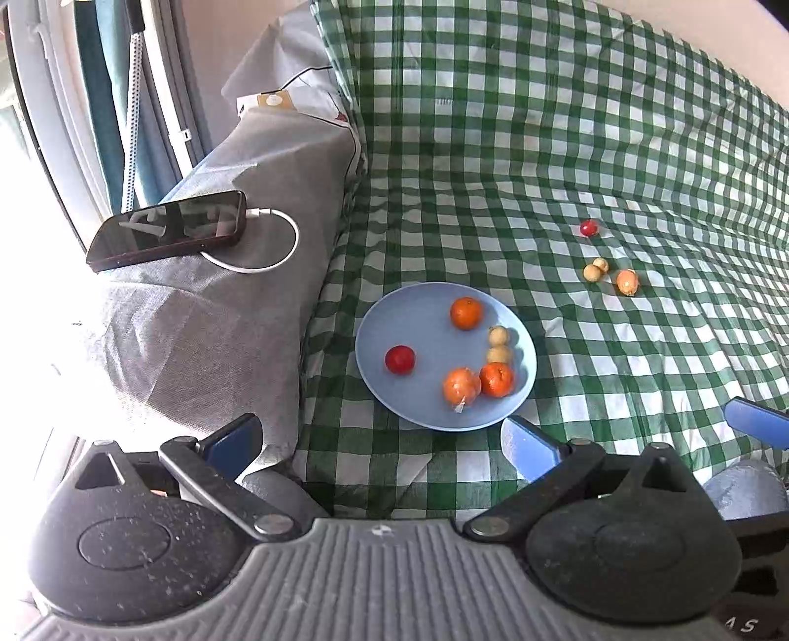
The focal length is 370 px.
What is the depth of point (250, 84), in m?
0.570
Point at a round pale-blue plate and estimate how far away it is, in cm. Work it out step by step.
Location: (412, 317)
Endpoints: (355, 342), (535, 372)
Span in pixels = √((535 − 355)² + (372 − 342)²) = 182 px
Physical span ≈ 19.6 cm
Depth = focal length × physical span / span in pixels = 370 × 19.6 / 182 = 39.8 cm
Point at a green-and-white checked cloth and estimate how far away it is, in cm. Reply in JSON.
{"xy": [508, 123], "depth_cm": 60.3}
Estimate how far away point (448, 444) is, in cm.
33.8
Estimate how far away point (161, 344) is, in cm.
22.4
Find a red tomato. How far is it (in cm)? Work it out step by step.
Location: (401, 359)
Endpoints: (384, 360), (414, 360)
Span in pixels = 414 − 384 = 30 px
Physical span ≈ 3.1 cm
Depth = focal length × physical span / span in pixels = 370 × 3.1 / 30 = 38.2 cm
